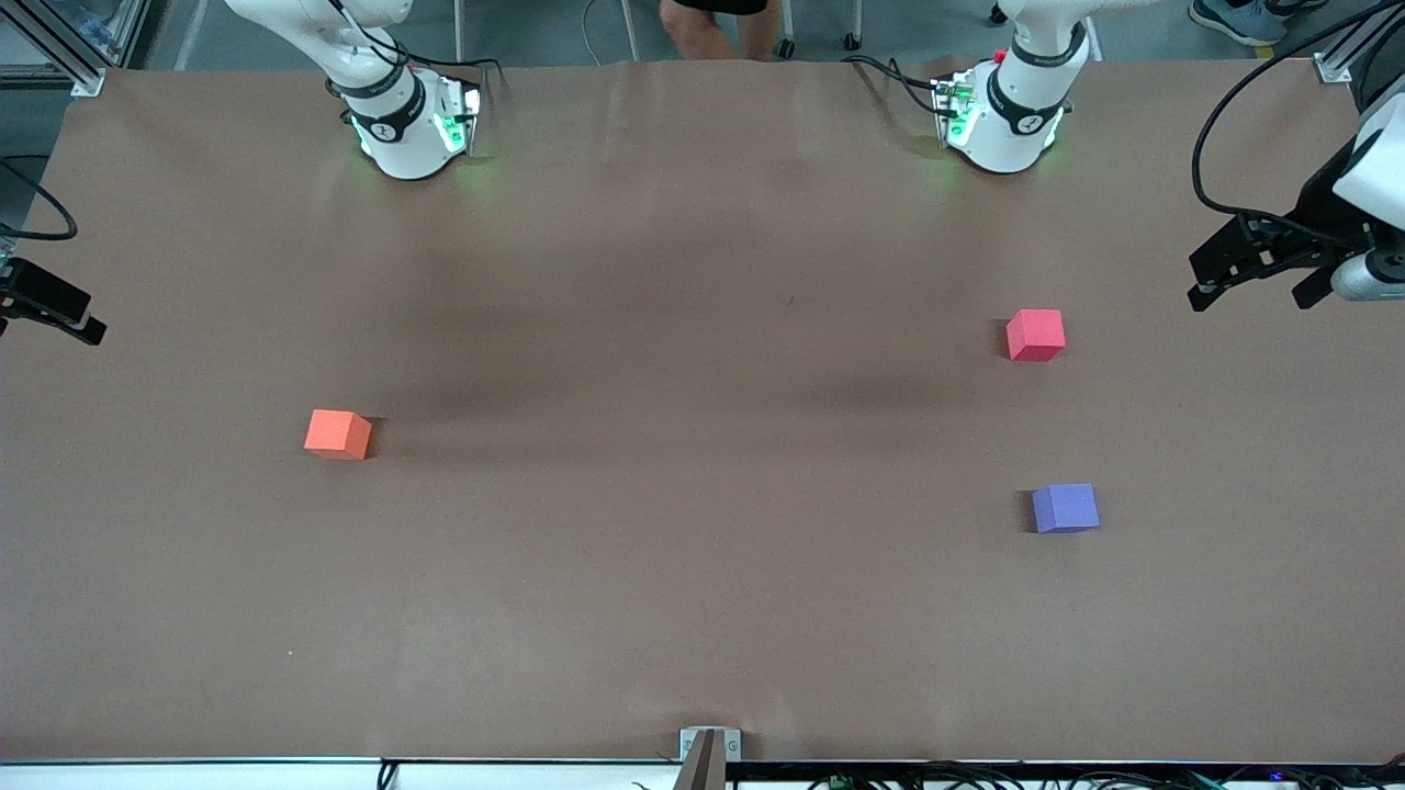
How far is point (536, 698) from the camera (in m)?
0.989
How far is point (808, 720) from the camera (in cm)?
97.1
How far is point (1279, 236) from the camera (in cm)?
54.2
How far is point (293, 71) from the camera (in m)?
1.381
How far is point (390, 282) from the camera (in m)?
1.223
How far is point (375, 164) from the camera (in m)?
1.279
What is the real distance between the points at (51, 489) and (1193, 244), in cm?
186.4
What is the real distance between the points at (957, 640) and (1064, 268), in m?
0.636
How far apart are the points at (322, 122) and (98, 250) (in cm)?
43.4
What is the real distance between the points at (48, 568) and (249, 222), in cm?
61.7
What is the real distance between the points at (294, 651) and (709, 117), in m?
1.087
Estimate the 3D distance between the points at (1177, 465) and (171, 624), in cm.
148.5
